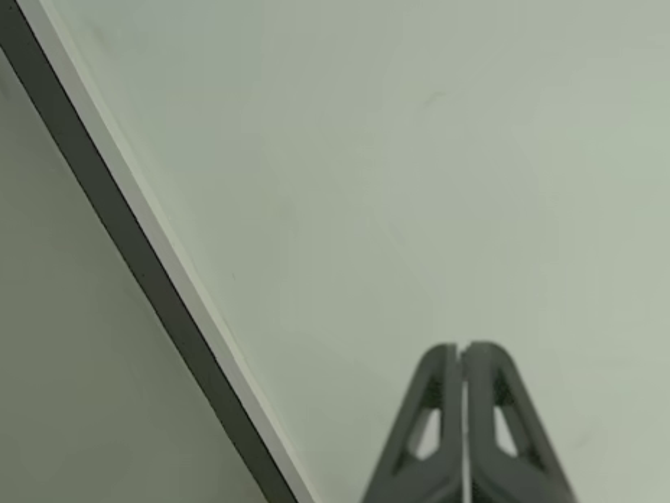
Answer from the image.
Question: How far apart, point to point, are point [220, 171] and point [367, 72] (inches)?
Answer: 7.2 inches

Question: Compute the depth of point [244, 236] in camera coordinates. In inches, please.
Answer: 29.7 inches

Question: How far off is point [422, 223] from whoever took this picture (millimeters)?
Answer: 694 millimeters

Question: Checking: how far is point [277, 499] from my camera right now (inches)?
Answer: 37.0 inches

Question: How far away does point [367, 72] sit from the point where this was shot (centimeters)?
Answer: 63.9 centimeters

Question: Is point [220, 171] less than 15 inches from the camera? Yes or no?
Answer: No

